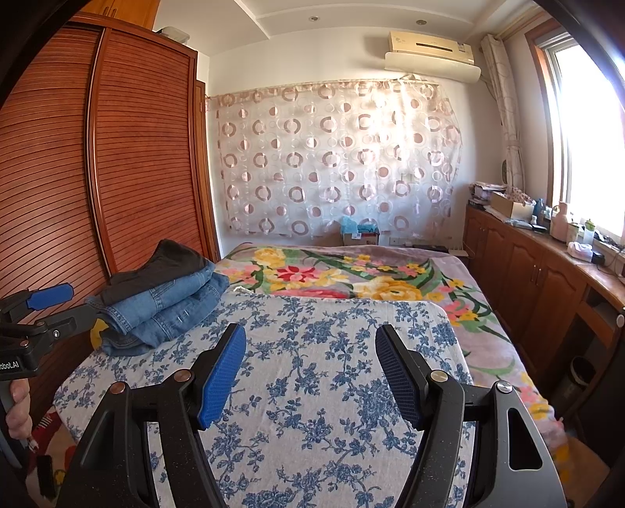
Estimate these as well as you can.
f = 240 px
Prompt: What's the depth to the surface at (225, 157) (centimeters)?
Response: approximately 210.6 cm

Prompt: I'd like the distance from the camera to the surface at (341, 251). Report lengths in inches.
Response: approximately 58.4 in

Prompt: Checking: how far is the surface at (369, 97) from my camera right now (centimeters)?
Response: approximately 167.7 cm

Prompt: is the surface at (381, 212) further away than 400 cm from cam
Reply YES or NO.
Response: NO

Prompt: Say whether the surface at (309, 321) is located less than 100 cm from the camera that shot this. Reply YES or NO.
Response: YES

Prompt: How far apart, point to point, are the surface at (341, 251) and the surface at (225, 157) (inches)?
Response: approximately 60.6 in

